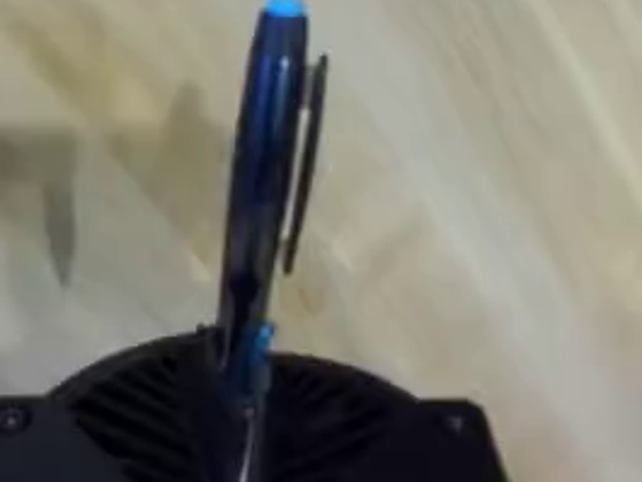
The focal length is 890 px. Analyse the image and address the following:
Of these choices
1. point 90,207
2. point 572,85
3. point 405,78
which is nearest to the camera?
point 90,207

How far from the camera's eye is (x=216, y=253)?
0.361m

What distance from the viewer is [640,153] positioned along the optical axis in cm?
44.5

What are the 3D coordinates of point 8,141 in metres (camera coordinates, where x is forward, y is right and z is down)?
(0.320, -0.116, -0.037)

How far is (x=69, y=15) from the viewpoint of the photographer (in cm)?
32.5

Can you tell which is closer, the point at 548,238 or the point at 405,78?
the point at 405,78

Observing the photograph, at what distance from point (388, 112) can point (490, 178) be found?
0.198ft

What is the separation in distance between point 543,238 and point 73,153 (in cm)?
22.3

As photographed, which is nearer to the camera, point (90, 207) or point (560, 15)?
point (90, 207)

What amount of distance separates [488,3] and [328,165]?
10.1cm

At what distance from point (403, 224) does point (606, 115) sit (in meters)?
0.115

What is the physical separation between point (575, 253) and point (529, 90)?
8.2 centimetres

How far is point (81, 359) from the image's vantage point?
34.3cm

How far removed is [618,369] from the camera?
0.461 metres

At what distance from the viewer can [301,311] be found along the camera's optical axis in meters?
0.381

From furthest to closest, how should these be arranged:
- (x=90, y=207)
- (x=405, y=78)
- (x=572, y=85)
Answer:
(x=572, y=85), (x=405, y=78), (x=90, y=207)

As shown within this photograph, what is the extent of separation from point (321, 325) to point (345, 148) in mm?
77

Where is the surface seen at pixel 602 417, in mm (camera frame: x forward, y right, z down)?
(461, 140, 90)

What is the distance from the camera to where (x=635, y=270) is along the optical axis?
1.494 feet

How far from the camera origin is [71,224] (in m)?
0.334

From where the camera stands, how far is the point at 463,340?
419 mm

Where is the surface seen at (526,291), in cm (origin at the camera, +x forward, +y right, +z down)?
(43.0, 9.6, 2.4)
